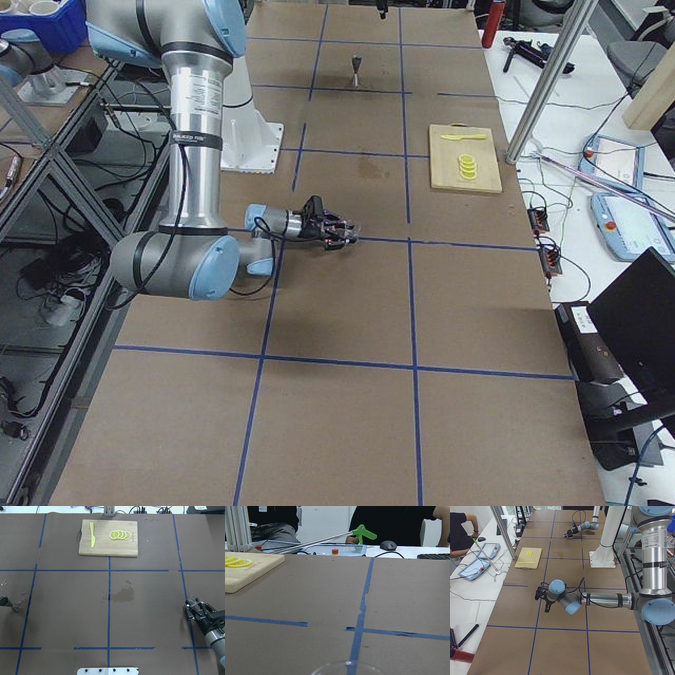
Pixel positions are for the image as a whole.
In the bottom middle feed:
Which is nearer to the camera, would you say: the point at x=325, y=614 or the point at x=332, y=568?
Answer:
The point at x=325, y=614.
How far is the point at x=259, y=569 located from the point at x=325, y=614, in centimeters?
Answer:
Approx. 23.4 cm.
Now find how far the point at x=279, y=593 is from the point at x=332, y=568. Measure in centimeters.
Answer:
Approx. 18.7 cm.
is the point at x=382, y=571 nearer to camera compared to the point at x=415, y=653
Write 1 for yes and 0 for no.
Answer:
0
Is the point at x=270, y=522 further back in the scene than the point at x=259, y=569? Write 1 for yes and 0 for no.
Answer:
1
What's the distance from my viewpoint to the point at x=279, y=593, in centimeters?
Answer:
Approx. 43.4 cm.
